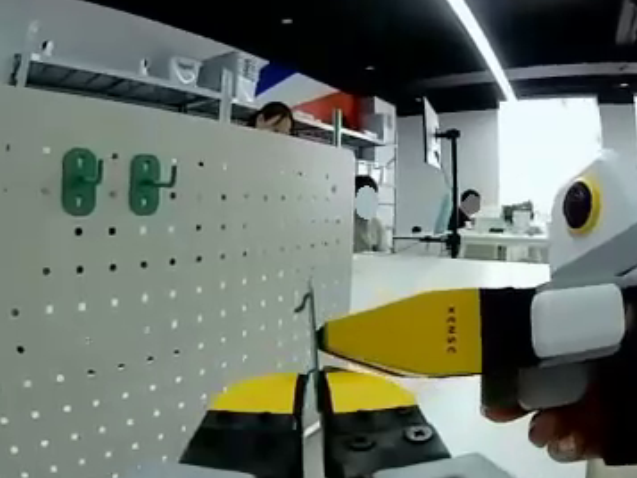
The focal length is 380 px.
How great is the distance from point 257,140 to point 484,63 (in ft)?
15.762

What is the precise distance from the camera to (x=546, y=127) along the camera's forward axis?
4704mm

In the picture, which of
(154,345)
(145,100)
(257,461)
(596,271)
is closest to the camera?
(257,461)

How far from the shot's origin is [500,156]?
16.609 feet

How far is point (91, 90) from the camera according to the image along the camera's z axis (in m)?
2.098

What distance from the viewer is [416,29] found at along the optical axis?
329.6 cm

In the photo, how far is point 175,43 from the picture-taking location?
2.713 metres

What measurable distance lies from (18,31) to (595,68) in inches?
240.90

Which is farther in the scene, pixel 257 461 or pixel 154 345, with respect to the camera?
pixel 154 345

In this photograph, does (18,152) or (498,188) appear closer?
(18,152)

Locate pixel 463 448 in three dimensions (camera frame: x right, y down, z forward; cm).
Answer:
(18.4, 27.3, 40.6)

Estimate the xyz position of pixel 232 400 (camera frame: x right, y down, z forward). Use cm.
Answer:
(-2.2, 4.3, 9.1)

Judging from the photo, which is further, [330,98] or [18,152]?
[330,98]

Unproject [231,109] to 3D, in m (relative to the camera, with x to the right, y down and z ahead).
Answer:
(-0.696, -1.019, 2.818)

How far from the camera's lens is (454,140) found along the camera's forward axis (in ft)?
6.945

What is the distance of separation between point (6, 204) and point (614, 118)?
251.32 inches

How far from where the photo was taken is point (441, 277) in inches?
57.99

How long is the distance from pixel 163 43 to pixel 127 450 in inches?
124.28

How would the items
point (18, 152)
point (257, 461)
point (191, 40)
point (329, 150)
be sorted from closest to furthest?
point (257, 461) → point (18, 152) → point (329, 150) → point (191, 40)

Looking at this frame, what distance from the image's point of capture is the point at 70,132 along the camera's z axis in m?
0.199

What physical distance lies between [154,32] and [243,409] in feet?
10.673

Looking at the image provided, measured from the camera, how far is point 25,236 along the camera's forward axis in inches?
7.19

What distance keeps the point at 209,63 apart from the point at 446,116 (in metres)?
4.007
